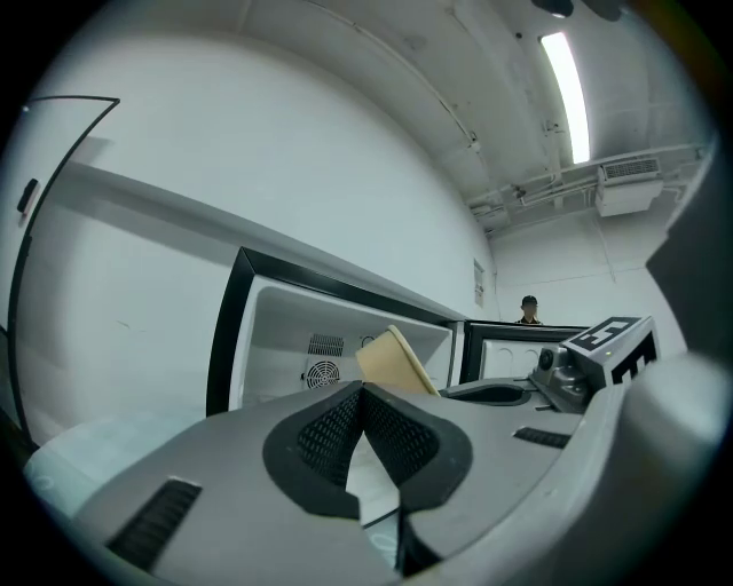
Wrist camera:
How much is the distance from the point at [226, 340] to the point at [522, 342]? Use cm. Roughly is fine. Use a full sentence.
The segment joining the point at [226, 340] and the point at [522, 342] has a length of 47 cm.
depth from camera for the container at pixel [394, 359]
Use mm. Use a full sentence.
Measured from the camera, the container at pixel [394, 359] is 140 mm away.
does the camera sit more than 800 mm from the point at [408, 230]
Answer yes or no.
yes
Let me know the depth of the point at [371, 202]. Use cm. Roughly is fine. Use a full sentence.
The estimated depth of the point at [371, 202] from the camera is 91 cm.
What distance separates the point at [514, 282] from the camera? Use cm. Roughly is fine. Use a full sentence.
Along the camera's viewing axis, the point at [514, 282] is 212 cm out.
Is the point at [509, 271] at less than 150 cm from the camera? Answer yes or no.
no
